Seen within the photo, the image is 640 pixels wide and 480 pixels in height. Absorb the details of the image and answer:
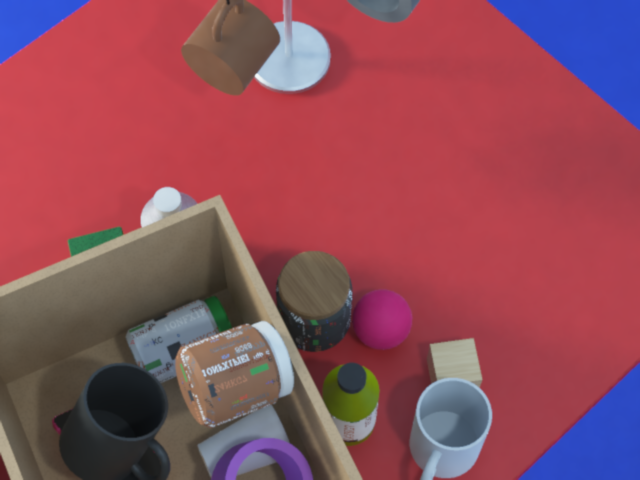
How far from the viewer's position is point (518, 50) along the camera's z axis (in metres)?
1.690

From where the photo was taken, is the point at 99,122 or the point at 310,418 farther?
the point at 99,122

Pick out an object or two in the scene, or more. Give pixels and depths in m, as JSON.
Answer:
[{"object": "bottle", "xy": [352, 401], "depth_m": 1.355}]

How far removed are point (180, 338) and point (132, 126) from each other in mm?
332

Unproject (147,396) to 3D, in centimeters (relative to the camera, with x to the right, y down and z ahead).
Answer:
(-18.0, 16.3, 135.1)

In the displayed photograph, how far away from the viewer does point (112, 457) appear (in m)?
1.305

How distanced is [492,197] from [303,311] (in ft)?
1.062

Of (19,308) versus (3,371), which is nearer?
(19,308)

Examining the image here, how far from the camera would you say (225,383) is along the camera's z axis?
49.01 inches

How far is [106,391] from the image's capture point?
1.365m

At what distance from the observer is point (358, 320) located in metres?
1.471

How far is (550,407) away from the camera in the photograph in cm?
148.4

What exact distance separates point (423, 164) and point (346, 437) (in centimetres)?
37.7

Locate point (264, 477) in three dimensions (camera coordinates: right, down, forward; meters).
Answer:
(-0.062, 0.265, 1.445)

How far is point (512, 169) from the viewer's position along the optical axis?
5.300 ft

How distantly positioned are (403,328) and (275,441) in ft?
0.695

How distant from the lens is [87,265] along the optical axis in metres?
1.330

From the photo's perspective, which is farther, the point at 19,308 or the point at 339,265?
the point at 339,265
